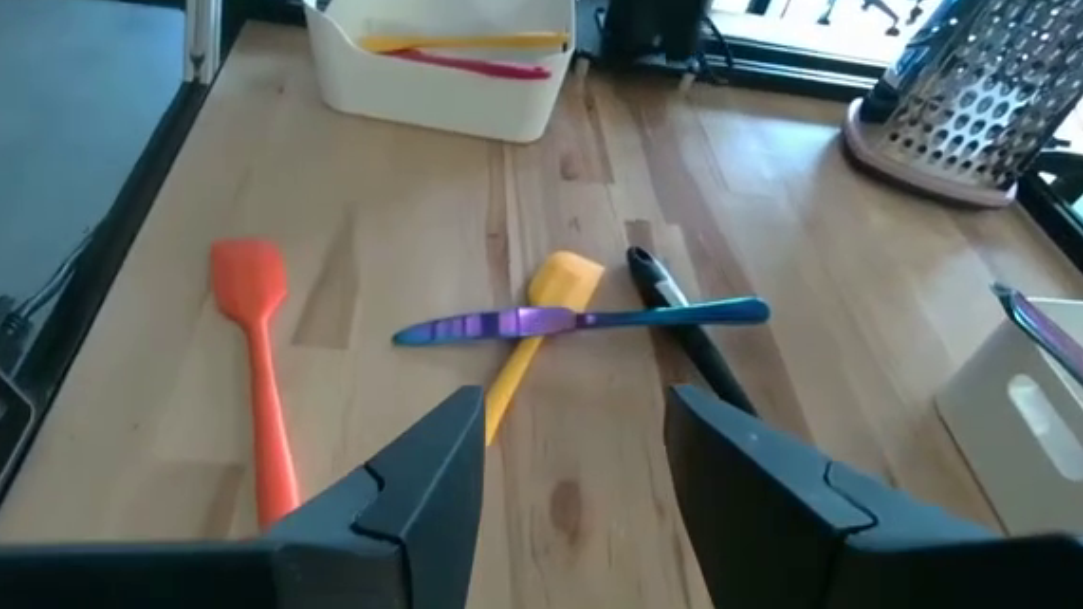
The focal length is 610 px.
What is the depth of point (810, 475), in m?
0.07
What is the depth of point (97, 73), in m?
1.76
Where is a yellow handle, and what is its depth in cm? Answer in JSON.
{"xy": [528, 38], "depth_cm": 46.7}
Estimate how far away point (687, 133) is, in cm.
55.2
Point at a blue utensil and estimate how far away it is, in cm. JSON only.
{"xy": [524, 321], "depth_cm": 35.9}
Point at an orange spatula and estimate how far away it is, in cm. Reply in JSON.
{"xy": [245, 260], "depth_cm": 35.7}
